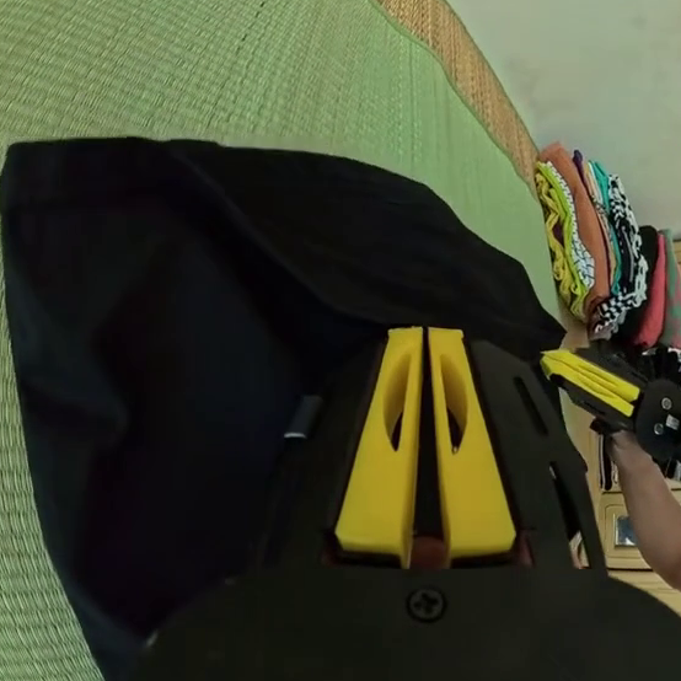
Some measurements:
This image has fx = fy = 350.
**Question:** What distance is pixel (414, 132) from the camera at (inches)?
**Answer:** Around 11.5 inches.

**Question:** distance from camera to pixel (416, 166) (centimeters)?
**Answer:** Close to 28.8 centimeters.

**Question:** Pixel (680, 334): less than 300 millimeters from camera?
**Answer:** No

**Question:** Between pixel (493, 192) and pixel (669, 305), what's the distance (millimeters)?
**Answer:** I'd say 881 millimeters.

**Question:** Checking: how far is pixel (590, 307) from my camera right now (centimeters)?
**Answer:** I'd estimate 67.9 centimeters.

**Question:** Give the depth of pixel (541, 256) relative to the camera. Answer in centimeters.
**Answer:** 58.7 centimeters or so.

